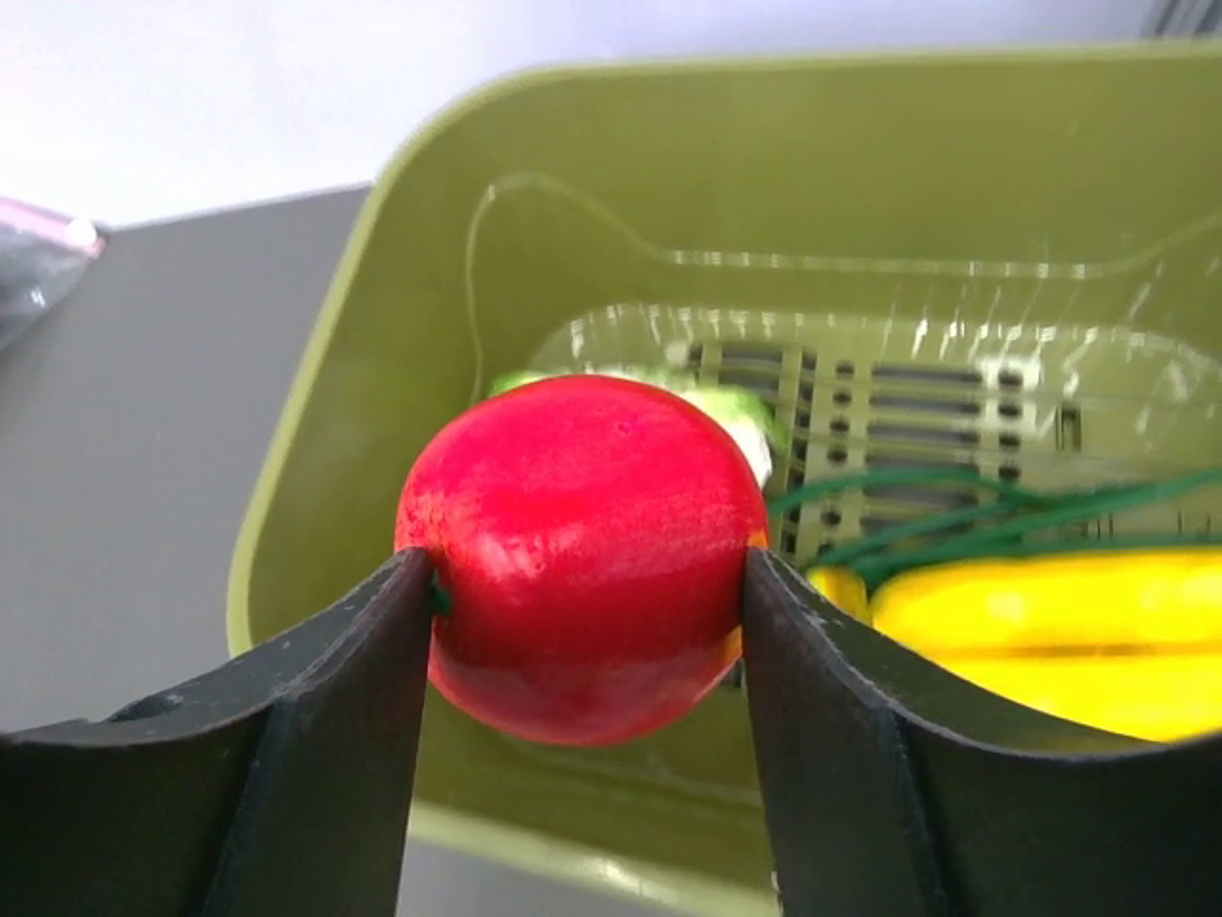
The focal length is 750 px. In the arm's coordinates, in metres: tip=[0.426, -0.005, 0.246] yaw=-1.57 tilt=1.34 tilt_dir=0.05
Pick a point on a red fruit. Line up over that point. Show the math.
Red fruit: at (571, 501)
Spot straight below the gripper: (592, 566)
Gap right in the image ≈ 0.001 m
Gap up in the image ≈ 0.004 m
Image right, in the arm's axes = (cos(yaw), sin(yaw)) = (cos(-1.57), sin(-1.57)) = (0.001, -1.000)
Image up, in the arm's axes = (-sin(yaw), cos(yaw)) = (1.000, 0.001)
Move = gap right × image right + gap up × image up = 0.001 × (0.001, -1.000) + 0.004 × (1.000, 0.001) = (0.004, -0.001) m
New position = tip + move = (0.426, -0.005) + (0.004, -0.001) = (0.430, -0.006) m
Distance to move = √(0.004² + (-0.001)²) = 0.004 m
Lined up before moving (within 0.02 m)? 0.004 < 0.02, so yes
